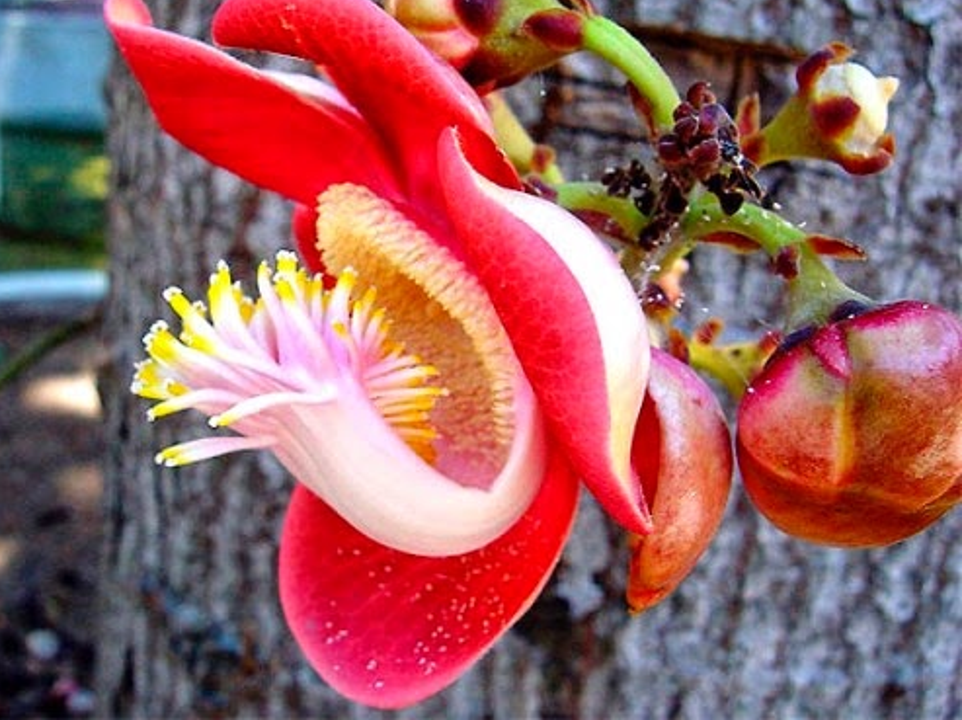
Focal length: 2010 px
How much distance separates the camera from the cannonball tree flower, in inches?
Answer: 11.7
how long the curved red petal at pixel (561, 324) in real life
(Unit: inches)
Answer: 2.2
How distant is the cannonball tree flower at pixel (393, 338) from the green stem at pixel (777, 244), in inches?
Answer: 2.3
